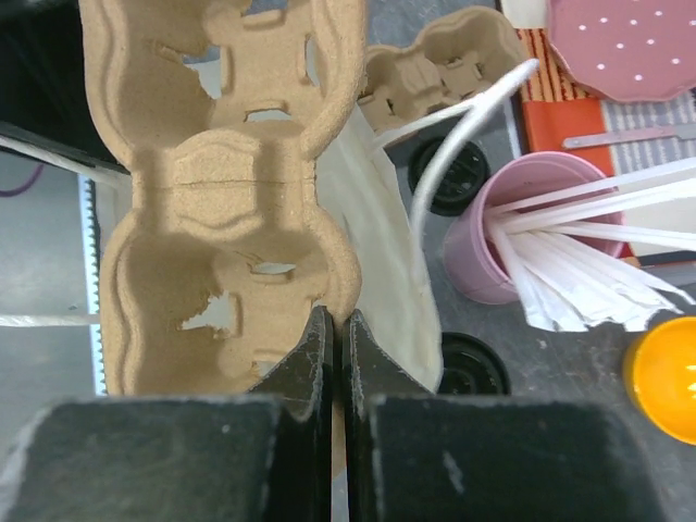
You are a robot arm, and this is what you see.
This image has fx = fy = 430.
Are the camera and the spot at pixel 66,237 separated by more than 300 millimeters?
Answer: Yes.
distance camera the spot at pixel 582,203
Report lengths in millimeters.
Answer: 320 millimeters.
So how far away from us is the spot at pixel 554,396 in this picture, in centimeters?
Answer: 43.3 centimeters.
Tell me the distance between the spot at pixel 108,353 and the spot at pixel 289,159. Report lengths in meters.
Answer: 0.099 meters.
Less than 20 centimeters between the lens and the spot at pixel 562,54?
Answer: No.
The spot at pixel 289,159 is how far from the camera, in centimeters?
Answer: 13.5 centimeters.
